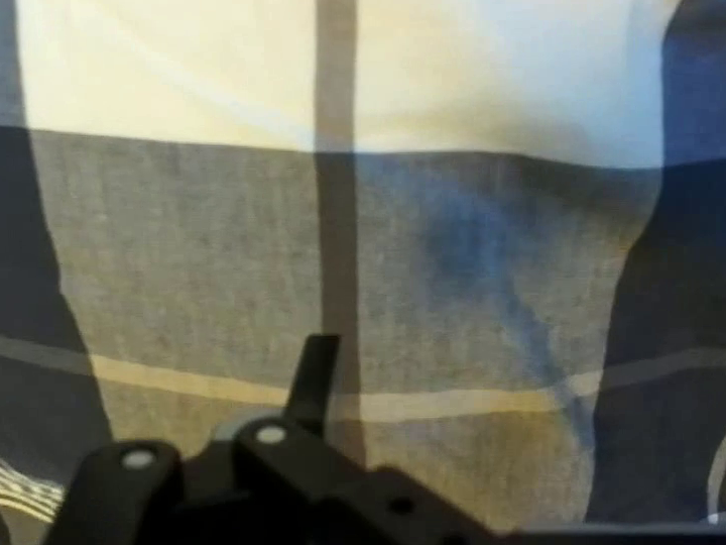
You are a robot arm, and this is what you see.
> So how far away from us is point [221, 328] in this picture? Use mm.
202mm
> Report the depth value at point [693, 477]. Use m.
0.251m
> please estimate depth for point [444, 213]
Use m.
0.177m
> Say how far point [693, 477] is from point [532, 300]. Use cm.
11.1cm
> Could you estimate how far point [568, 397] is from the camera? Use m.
0.213m
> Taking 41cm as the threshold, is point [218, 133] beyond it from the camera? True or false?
false
